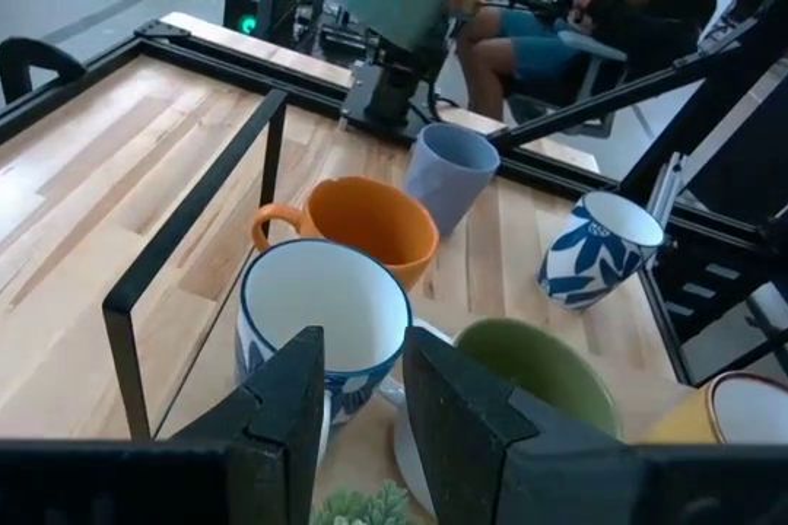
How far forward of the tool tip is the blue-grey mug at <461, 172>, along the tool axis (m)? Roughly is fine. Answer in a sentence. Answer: The forward offset of the blue-grey mug at <461, 172> from the gripper's fingertips along the approach axis is 0.38 m.
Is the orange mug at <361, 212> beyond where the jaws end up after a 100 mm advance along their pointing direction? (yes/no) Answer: Yes
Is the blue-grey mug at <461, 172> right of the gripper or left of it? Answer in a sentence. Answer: To line up with the blue-grey mug at <461, 172>, the gripper must shift right.
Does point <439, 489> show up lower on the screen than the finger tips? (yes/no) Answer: Yes.
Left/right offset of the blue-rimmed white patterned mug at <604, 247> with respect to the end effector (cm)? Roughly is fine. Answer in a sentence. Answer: The arm's lateral step to align the jaws with the blue-rimmed white patterned mug at <604, 247> is 25 cm right.
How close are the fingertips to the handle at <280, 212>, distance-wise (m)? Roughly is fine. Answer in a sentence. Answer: The gap from the gripper tips to the handle at <280, 212> is around 0.21 m.
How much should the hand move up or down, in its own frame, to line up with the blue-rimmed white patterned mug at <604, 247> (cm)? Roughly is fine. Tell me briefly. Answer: It's 8 cm down.
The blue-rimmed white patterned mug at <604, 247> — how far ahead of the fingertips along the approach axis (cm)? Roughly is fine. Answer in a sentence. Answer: The gripper's remaining advance to be level with the blue-rimmed white patterned mug at <604, 247> is 33 cm.
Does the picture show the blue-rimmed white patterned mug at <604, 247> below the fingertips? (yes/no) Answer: No.
